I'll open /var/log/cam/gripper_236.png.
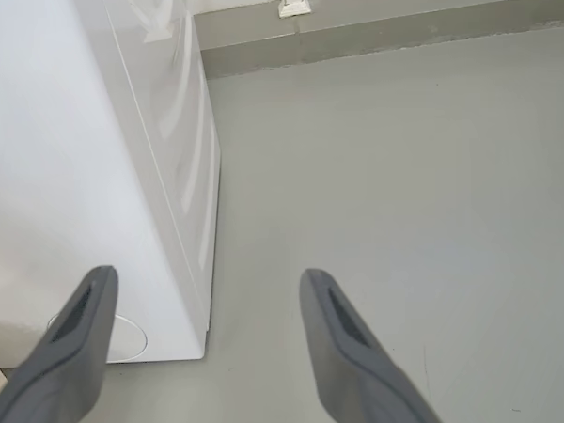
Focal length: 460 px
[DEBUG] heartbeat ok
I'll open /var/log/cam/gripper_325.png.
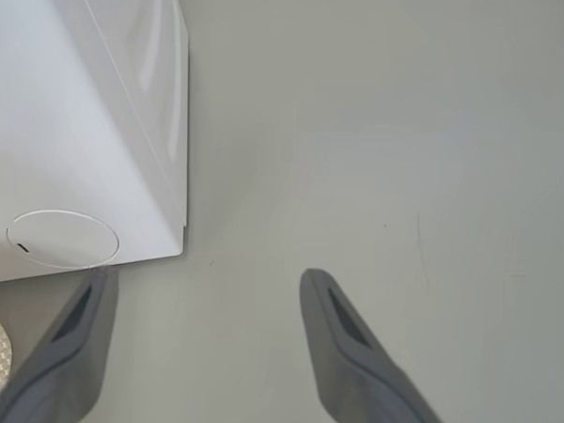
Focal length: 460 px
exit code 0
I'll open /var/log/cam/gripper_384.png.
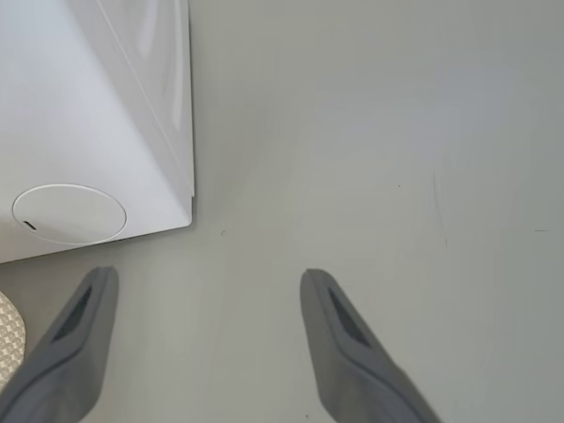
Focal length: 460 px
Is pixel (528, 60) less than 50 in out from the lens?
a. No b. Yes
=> b
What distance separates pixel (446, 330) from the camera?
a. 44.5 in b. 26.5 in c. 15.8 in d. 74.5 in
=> c
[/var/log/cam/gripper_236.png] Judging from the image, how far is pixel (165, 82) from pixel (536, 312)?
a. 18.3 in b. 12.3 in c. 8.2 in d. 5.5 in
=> a
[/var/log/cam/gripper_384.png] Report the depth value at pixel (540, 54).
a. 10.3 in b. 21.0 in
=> b
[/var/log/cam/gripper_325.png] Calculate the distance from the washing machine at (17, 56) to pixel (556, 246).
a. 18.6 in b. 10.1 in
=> a
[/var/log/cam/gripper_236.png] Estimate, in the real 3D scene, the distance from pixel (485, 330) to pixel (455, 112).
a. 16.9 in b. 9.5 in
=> a
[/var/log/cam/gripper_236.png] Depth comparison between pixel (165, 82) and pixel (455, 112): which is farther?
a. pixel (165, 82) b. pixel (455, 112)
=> b
